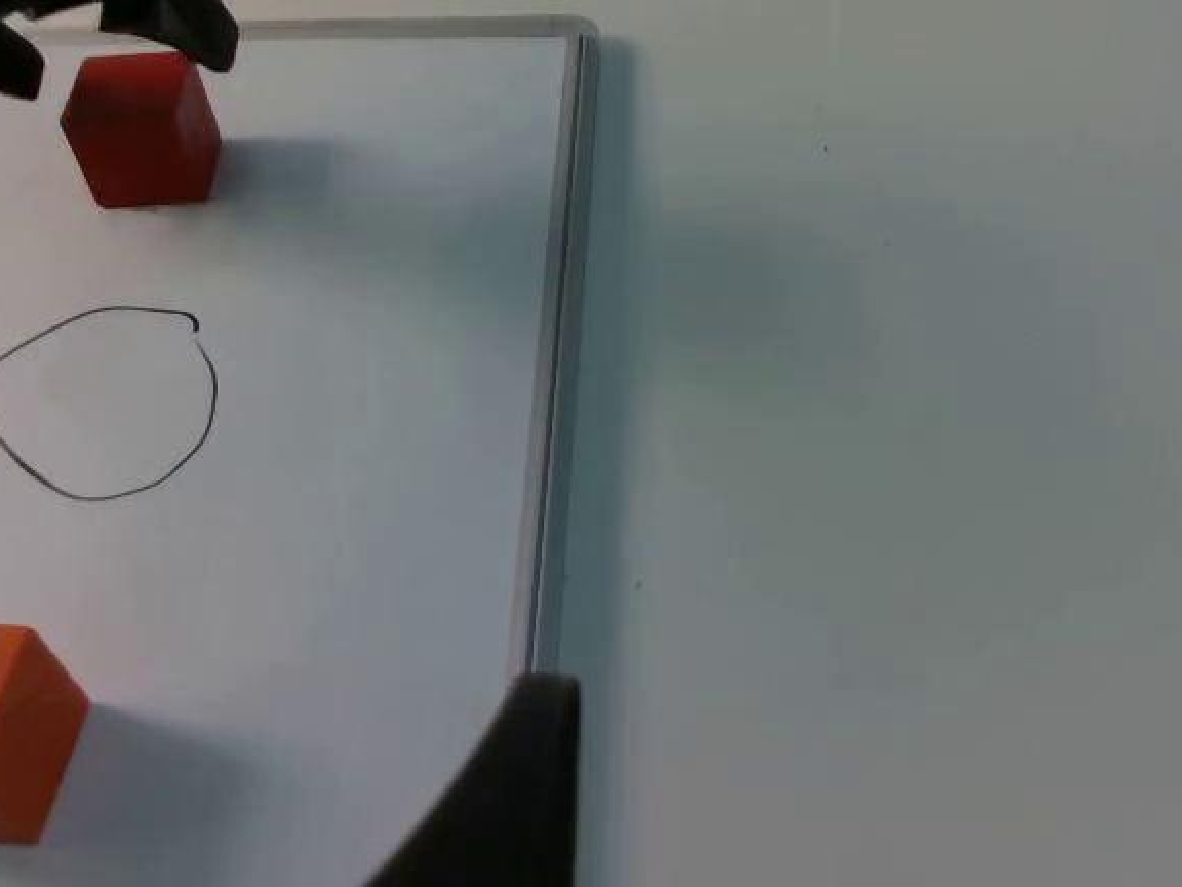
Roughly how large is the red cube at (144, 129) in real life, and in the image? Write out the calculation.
Actual span ≈ 6.5 cm
Edges: (67, 135), (216, 125)
Span in pixels = √((216 - 67)² + (135 - 125)²) = 149 px
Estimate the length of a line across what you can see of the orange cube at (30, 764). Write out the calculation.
Actual span ≈ 6.7 cm
Edges: (30, 631), (30, 842)
Span in pixels = 842 - 631 = 211 px
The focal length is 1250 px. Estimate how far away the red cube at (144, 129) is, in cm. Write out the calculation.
Distance from the camera = focal length · actual span / span in pixels = 1250 · 6.5 / 149 = 54.5 cm
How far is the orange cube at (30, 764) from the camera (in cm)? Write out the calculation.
Distance from the camera = focal length · actual span / span in pixels = 1250 · 6.7 / 211 = 39.7 cm
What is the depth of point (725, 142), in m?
0.60
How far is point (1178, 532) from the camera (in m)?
0.44
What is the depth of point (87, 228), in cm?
57.1
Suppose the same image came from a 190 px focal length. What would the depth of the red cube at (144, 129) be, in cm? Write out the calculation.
Distance from the camera = focal length · actual span / span in pixels = 190 · 6.5 / 149 = 8.3 cm
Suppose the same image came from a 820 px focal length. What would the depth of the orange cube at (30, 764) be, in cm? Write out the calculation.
Distance from the camera = focal length · actual span / span in pixels = 820 · 6.7 / 211 = 26.0 cm
